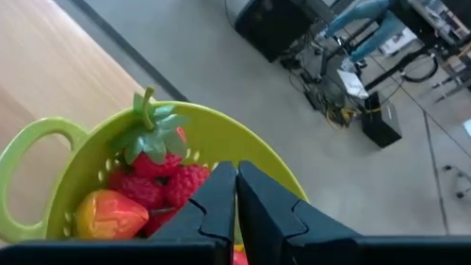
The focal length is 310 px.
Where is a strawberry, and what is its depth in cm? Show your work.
Location: (189, 177)
Endpoints: (167, 201), (200, 165)
Span in the image = √((200 − 167)² + (201 − 165)²) = 49 px
True span ≈ 2.8 cm
Depth = focal length × true span / span in the image = 310 × 2.8 / 49 = 17.7 cm
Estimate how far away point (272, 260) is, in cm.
6.6
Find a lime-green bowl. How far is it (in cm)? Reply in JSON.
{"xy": [220, 140], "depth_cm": 19.9}
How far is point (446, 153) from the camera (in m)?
4.026
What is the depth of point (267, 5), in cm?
240.4
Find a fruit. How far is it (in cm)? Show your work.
Location: (112, 217)
Endpoints: (75, 214), (148, 214)
Span in the image = 148 − 75 = 73 px
True span ≈ 3.3 cm
Depth = focal length × true span / span in the image = 310 × 3.3 / 73 = 14.0 cm
